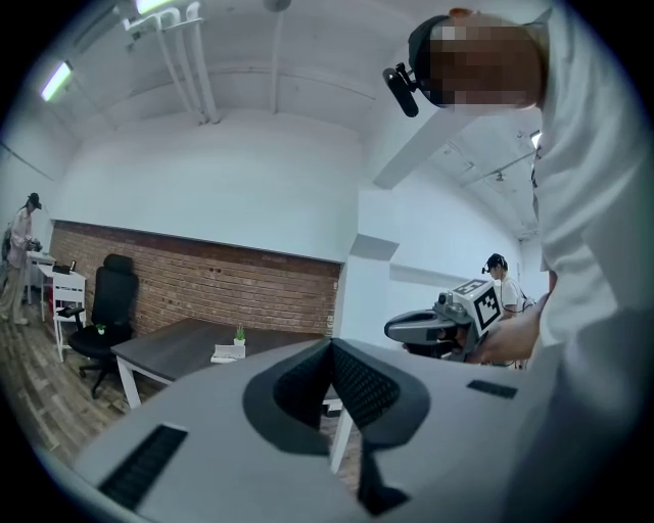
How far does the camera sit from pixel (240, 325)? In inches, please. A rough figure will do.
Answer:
The camera is 46 in from pixel (240, 325).
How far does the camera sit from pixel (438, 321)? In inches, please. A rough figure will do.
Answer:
The camera is 8 in from pixel (438, 321).
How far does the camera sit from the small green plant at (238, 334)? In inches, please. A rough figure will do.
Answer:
The camera is 32 in from the small green plant at (238, 334).
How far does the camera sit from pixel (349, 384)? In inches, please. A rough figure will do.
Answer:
The camera is 3 in from pixel (349, 384).
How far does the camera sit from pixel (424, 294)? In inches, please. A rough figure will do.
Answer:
The camera is 64 in from pixel (424, 294).
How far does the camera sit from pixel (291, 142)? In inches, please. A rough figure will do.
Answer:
The camera is 53 in from pixel (291, 142).
